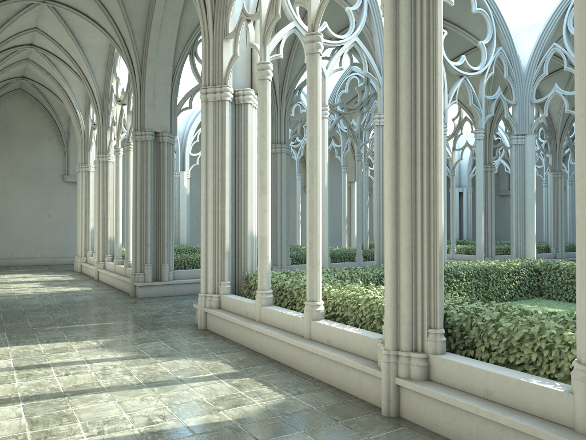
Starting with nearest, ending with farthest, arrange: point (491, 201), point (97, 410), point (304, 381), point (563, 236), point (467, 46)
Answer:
point (97, 410)
point (304, 381)
point (467, 46)
point (491, 201)
point (563, 236)

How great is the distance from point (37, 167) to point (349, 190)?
49.0ft

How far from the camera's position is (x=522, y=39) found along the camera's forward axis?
557 inches

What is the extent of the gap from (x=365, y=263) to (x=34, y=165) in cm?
1578

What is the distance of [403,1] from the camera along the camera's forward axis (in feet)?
15.1

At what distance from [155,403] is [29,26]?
14.3m

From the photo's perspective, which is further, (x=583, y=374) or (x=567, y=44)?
(x=567, y=44)

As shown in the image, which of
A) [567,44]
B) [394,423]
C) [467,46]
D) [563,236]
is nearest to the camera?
[394,423]

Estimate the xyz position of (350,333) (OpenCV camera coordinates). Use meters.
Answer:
(0.62, 1.21, 5.44)

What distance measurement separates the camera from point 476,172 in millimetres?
12266

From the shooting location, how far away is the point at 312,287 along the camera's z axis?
615 cm

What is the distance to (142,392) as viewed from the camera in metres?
5.25

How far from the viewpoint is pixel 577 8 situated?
344cm

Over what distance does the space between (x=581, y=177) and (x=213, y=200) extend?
6092 millimetres

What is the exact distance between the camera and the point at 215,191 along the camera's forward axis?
28.0 feet

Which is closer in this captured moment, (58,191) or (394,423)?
(394,423)

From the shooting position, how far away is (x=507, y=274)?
11080 mm

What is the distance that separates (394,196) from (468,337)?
57.0 inches

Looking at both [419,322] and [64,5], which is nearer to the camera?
[419,322]

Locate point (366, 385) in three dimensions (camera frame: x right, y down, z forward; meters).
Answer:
(0.72, 1.62, 4.97)

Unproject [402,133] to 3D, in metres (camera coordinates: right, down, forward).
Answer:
(0.99, -0.79, 4.61)

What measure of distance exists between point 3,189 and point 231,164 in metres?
17.6

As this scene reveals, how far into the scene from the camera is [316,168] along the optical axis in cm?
615
